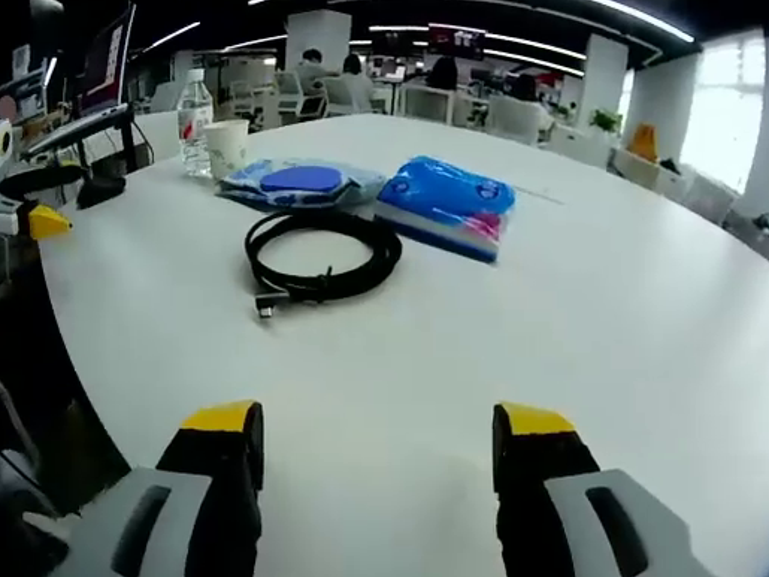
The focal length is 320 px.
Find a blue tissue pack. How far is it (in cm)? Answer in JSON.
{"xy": [451, 208], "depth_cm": 28.7}
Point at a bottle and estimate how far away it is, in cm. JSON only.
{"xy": [196, 111], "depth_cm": 39.8}
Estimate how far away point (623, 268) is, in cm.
28.9
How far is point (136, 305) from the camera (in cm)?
19.7
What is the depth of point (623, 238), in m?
0.363
